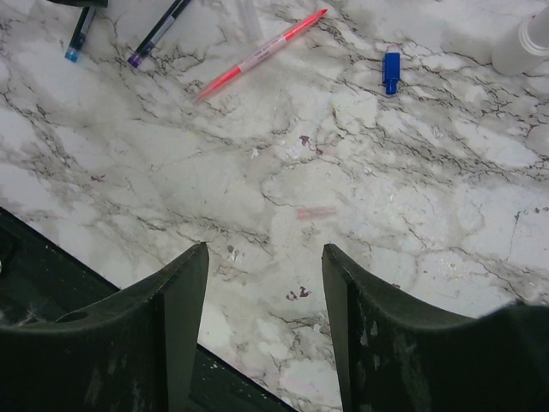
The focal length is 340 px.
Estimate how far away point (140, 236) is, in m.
0.314
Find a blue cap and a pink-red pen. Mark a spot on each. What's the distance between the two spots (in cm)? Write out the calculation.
Blue cap: pixel (391, 60), depth ≈ 28.5 cm
Pink-red pen: pixel (304, 25), depth ≈ 29.7 cm
Gap in the image plane ≈ 8.2 cm
Depth gap = 29.7 - 28.5 = 1.2 cm
Distance = √(gap in the image plane² + depth gap²) = √(8.2² + 1.2²) = 8.3 cm
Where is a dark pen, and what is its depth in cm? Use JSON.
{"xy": [165, 26], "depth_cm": 31.0}
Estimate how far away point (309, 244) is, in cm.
30.0
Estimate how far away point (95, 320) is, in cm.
7.0
